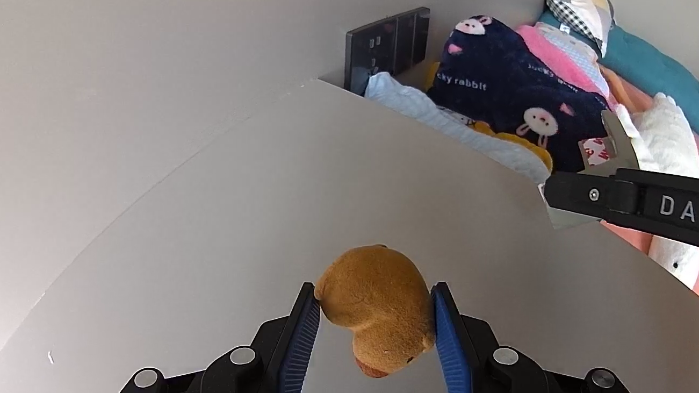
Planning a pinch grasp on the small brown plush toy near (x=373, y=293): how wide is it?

In reality, the small brown plush toy near (x=373, y=293) is 3.0 cm wide.

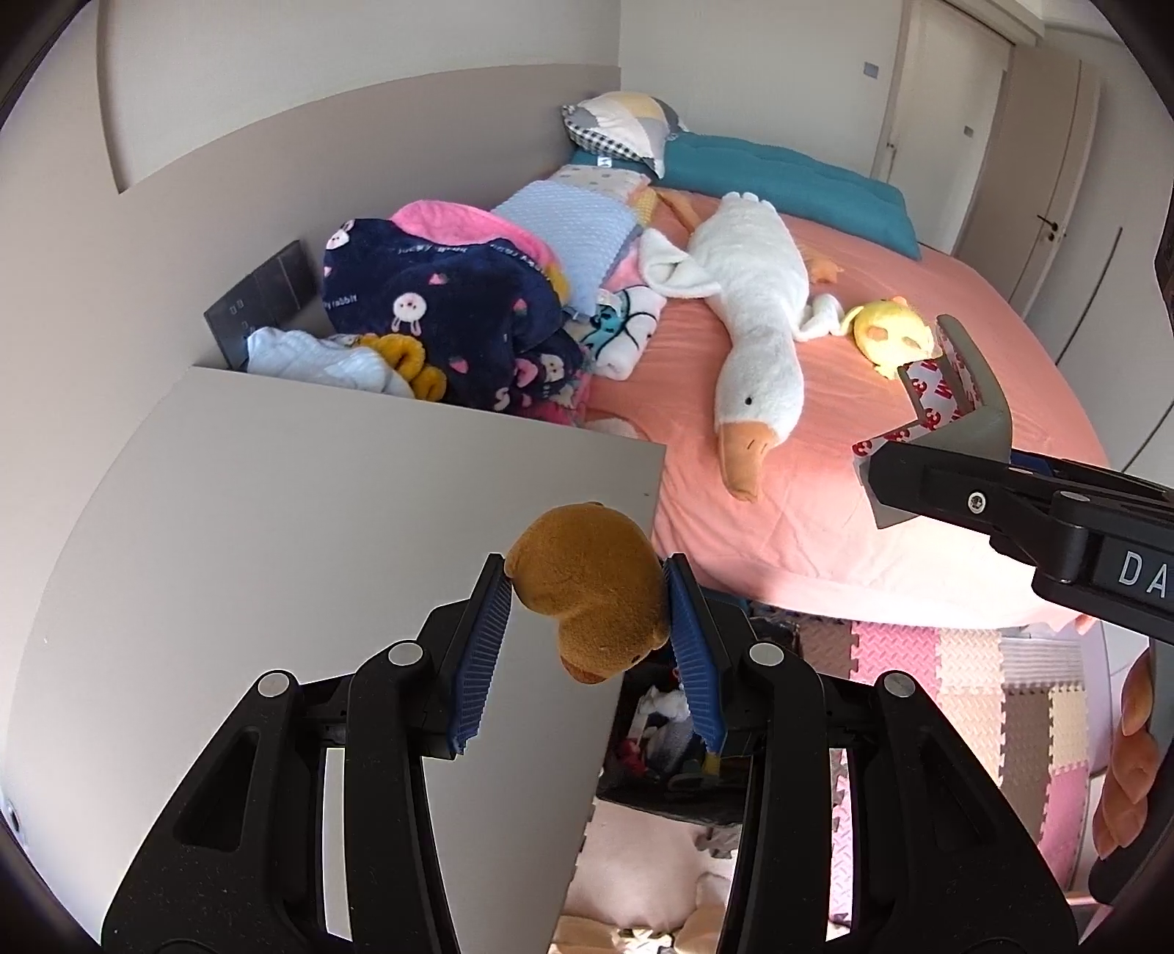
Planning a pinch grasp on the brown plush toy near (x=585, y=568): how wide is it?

In reality, the brown plush toy near (x=585, y=568) is 3.0 cm wide.

